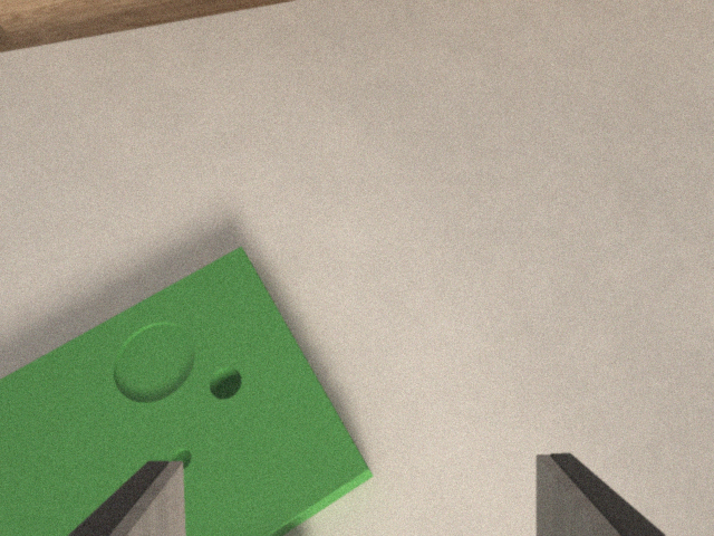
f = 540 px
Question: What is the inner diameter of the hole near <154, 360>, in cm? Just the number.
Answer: 5

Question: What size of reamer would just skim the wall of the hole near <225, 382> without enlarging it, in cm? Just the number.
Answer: 2

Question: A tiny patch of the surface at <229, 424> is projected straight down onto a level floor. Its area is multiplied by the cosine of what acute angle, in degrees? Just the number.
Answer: 0

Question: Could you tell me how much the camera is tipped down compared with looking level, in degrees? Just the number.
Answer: 60

